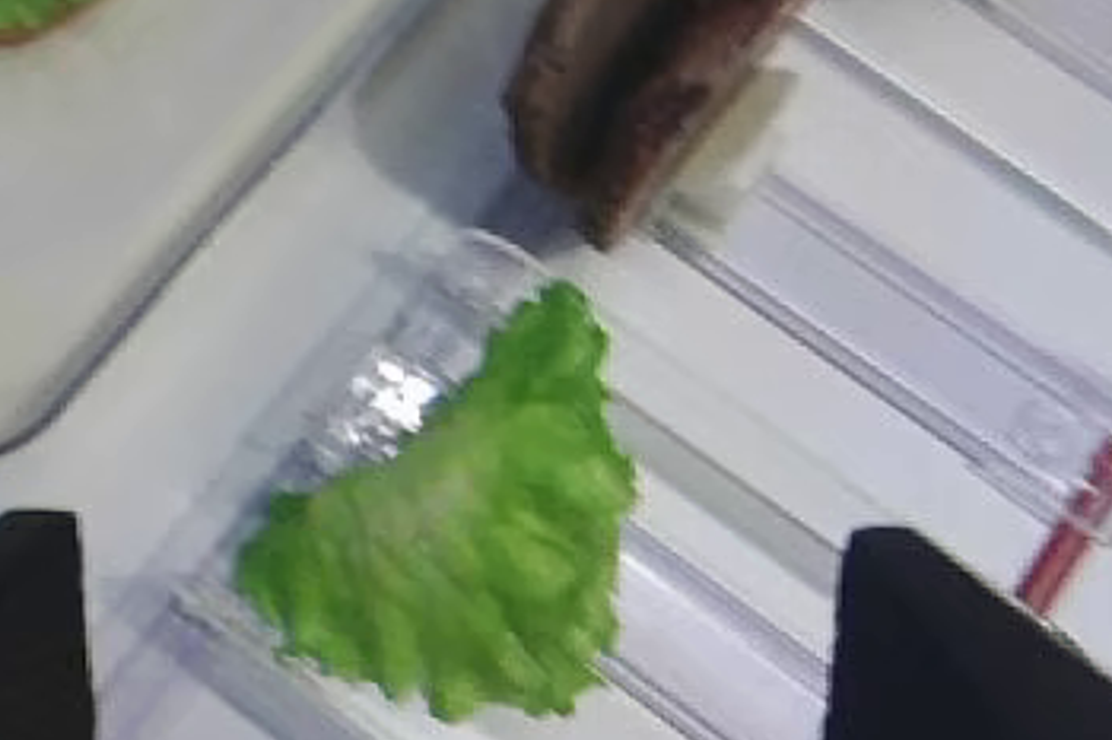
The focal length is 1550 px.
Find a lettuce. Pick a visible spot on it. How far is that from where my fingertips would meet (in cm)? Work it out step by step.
Where the fingertips would meet: at (476, 597), depth ≈ 12.2 cm
Lettuce: at (443, 573), depth ≈ 34.0 cm
Forward = object depth - fingertip depth = 34.0 - 12.2 = 21.8 cm
Right of the fingertips ≈ -0.8 cm
Down from the fingertips ≈ 3.9 cm
Straight-line distance = sqrt(forward^2 + right^2 + down^2) = sqrt(21.8^2 + (-0.8)^2 + 3.9^2) = 22.2 cm
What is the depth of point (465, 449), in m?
0.33
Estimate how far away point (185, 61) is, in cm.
42.1
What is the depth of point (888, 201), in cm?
42.8
